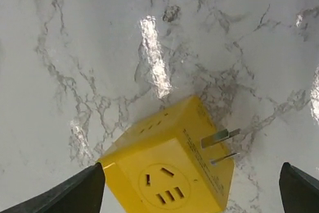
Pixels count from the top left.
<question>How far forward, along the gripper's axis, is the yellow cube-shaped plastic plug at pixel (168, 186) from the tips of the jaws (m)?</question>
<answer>0.012 meters</answer>
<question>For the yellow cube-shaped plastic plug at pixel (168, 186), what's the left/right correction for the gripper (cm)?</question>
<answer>Left 1.3 centimeters</answer>
